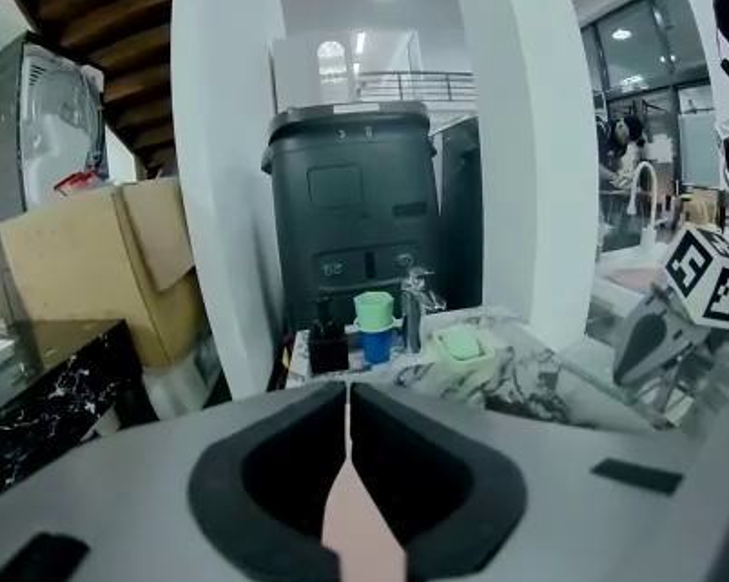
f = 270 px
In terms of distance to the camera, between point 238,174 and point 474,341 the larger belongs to point 238,174.
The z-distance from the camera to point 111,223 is 44 centimetres.
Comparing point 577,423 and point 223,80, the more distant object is point 223,80.
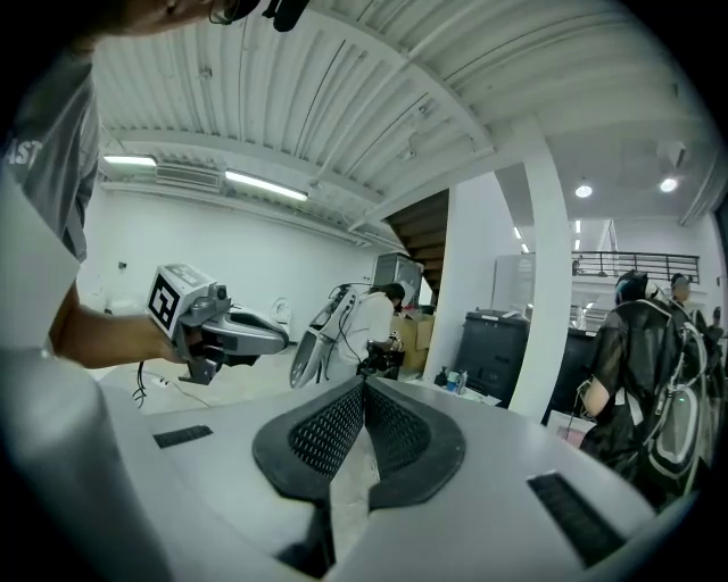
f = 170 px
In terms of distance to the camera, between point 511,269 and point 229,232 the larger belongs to point 229,232.
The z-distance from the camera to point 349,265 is 386 centimetres.
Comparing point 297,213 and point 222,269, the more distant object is point 297,213.
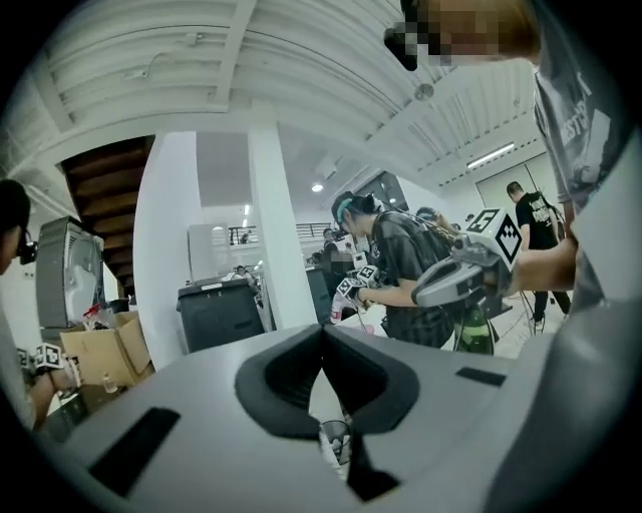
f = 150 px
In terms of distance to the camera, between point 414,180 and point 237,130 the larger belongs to point 414,180.
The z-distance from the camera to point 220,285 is 86 centimetres.
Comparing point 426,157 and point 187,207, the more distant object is point 426,157.
